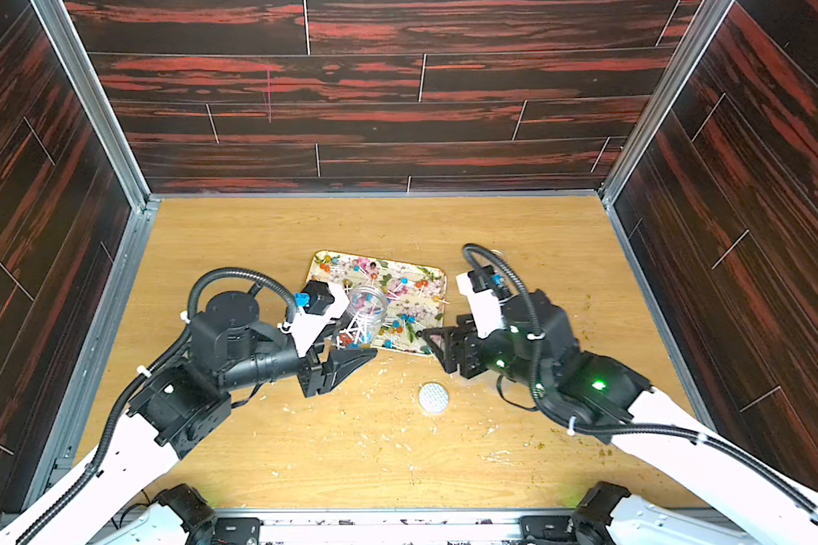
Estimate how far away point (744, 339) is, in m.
0.826
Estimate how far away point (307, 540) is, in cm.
76.4
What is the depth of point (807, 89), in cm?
71.0
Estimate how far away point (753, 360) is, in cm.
81.2
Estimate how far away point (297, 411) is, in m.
0.887
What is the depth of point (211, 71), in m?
0.970
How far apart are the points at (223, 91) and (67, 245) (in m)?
0.432
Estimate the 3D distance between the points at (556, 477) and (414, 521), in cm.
25.1
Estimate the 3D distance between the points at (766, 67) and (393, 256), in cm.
72.1
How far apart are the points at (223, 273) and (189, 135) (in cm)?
72.0
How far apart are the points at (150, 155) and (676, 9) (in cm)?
112.0
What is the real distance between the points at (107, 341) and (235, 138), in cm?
50.8
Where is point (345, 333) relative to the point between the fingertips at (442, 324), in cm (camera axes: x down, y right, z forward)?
-0.9, -14.9, -12.0
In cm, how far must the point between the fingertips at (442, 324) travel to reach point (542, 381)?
21.5
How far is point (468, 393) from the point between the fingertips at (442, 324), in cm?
22.6
